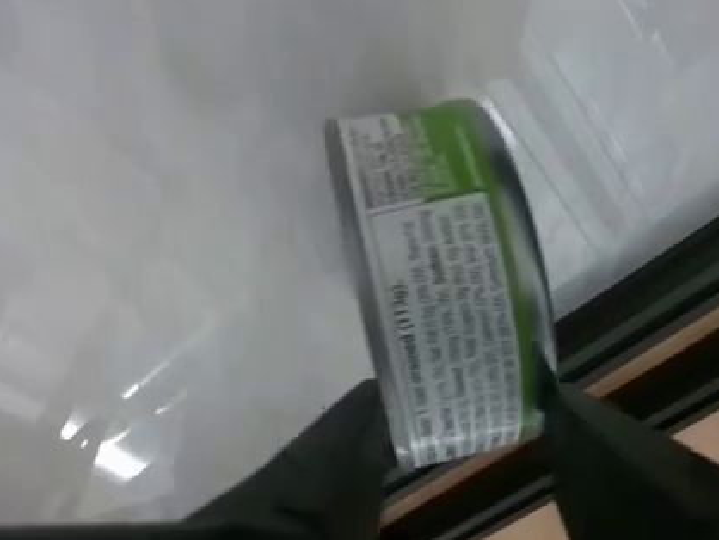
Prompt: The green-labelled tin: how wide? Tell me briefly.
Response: Close to 0.034 m.

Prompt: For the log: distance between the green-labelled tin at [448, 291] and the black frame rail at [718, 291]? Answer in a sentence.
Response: I get 0.135 m.

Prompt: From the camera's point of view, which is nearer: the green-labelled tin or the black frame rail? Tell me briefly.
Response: Closer: the green-labelled tin

